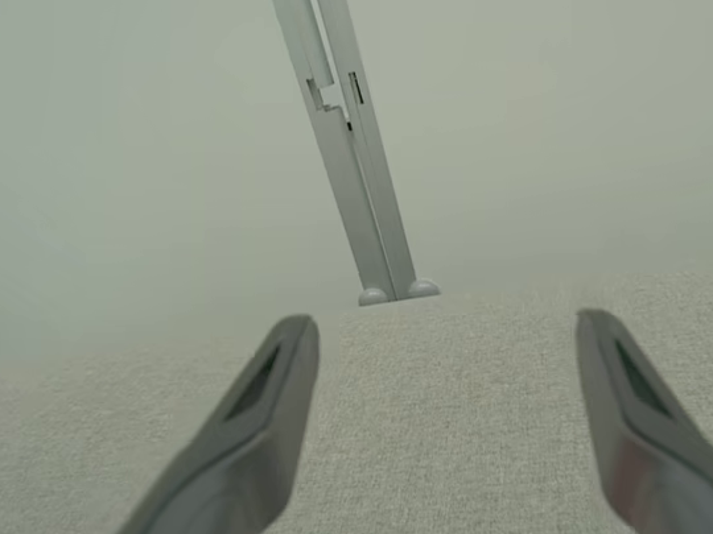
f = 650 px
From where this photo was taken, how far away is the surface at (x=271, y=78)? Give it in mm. approximately 747 millimeters
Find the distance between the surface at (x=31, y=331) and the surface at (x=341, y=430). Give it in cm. approximately 80.9 centimeters
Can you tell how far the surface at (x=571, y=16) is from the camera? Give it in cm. approximately 63.9 centimeters
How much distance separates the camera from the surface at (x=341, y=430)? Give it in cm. approximately 34.7 centimeters
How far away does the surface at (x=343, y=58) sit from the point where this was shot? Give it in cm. approximately 71.5 centimeters
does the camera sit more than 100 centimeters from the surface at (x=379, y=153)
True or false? false
